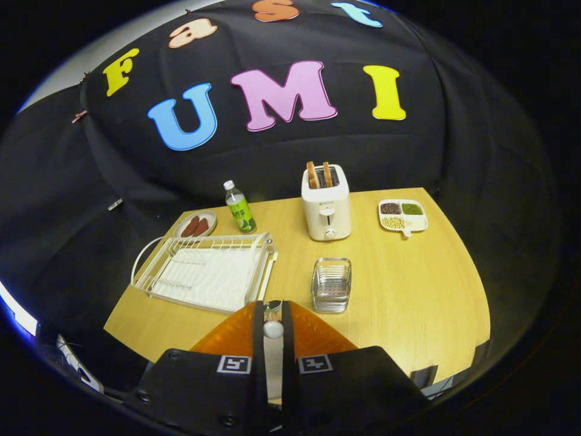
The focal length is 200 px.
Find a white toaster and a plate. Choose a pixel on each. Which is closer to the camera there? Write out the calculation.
White toaster: pixel (325, 200), depth ≈ 46.2 cm
Plate: pixel (206, 214), depth ≈ 83.5 cm
Depths: 46.2 < 83.5
Closer to the camera: white toaster
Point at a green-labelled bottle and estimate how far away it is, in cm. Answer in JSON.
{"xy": [236, 198], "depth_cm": 59.2}
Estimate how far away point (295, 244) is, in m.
0.571
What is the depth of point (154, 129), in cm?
68.4
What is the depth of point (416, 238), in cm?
44.9
